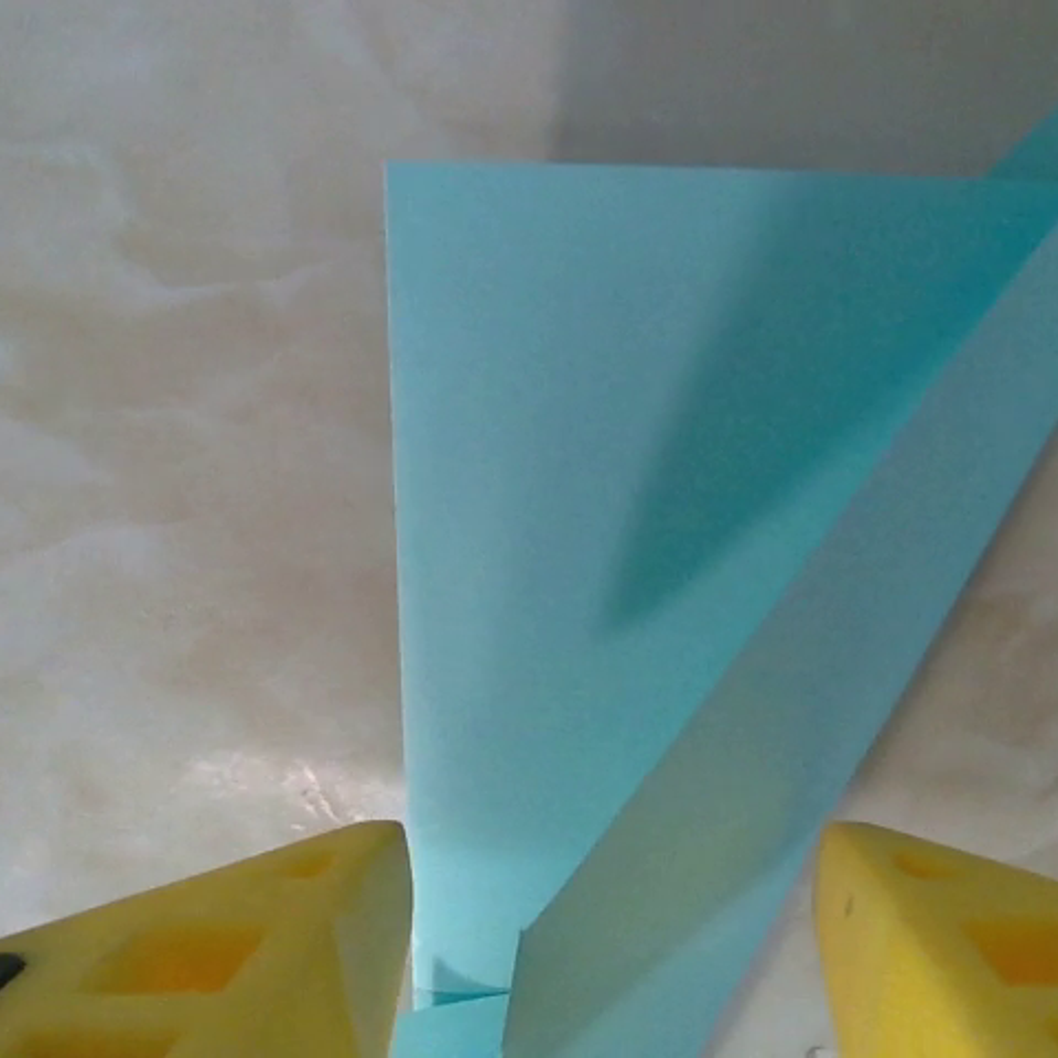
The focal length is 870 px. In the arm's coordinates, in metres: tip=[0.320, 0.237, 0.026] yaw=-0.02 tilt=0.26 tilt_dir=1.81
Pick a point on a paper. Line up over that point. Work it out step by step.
Paper: at (660, 369)
Where the gripper would land: (620, 812)
Error right in the picture ≈ 0.004 m
Error up in the picture ≈ 0.052 m
Picture right, in the arm's axes = (cos(yaw), sin(yaw)) = (cos(-0.02), sin(-0.02)) = (1.000, -0.020)
Picture up, in the arm's axes = (-sin(yaw), cos(yaw)) = (0.020, 1.000)
Move = error right × picture right + error up × picture up = 0.004 × (1.000, -0.020) + 0.052 × (0.020, 1.000) = (0.005, 0.052) m
Goal = tip + move = (0.320, 0.237) + (0.005, 0.052) = (0.325, 0.289) m
Distance to move = √(0.005² + 0.052²) = 0.052 m
Lined up already (within 0.02 m)? 0.052 ≥ 0.02, so no
